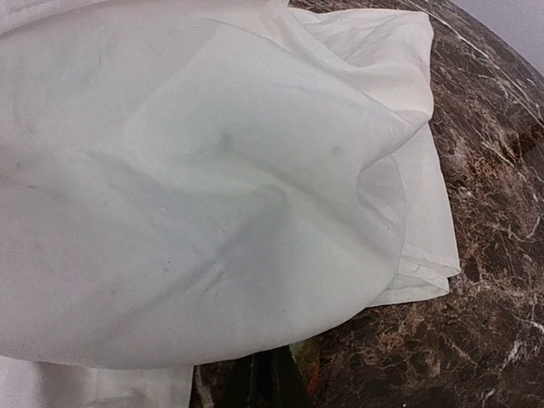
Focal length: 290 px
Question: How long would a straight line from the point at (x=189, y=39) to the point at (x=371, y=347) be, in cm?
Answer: 16.1

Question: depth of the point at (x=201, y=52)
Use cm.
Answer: 9.9

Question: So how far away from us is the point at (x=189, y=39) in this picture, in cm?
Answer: 10.1

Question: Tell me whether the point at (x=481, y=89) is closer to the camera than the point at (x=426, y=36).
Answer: Nope.

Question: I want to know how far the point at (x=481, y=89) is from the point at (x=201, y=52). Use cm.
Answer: 29.8

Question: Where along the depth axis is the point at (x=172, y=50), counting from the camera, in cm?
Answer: 10.0

